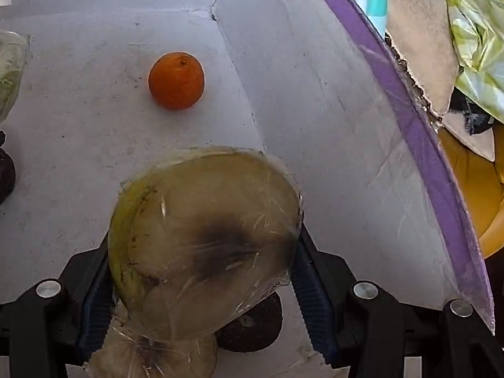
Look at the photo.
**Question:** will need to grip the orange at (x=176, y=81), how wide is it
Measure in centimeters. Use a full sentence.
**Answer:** For the orange at (x=176, y=81), the width is 3.8 centimeters.

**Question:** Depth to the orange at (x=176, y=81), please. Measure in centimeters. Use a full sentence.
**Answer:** The orange at (x=176, y=81) has a depth from the camera of 20.9 centimeters.

